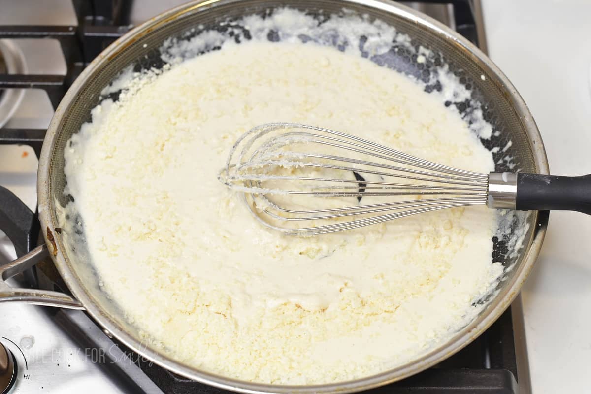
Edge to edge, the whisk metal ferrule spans 0.021m.
